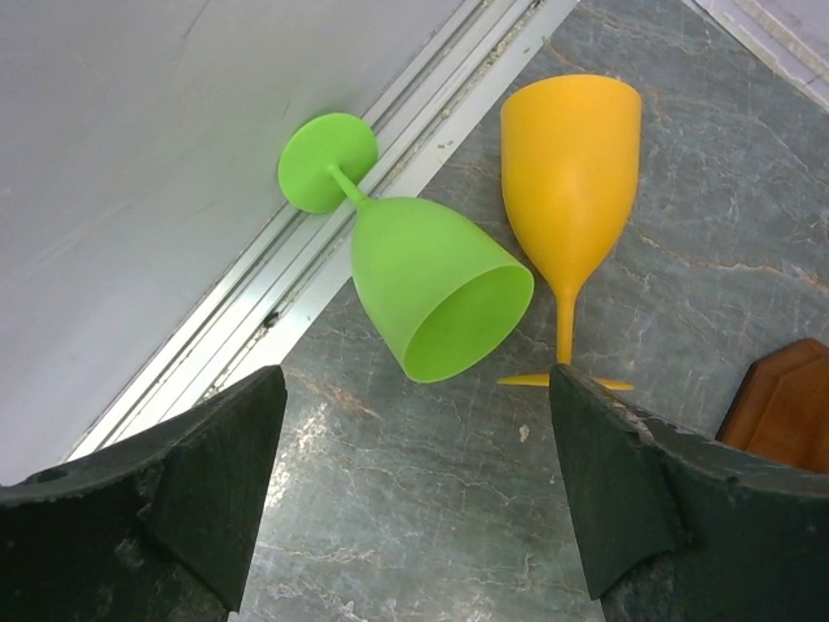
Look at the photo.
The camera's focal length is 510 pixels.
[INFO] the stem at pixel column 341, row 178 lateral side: left
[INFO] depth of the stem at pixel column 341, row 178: 337 mm
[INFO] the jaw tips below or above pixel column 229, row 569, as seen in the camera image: above
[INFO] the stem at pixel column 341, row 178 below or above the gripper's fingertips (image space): above
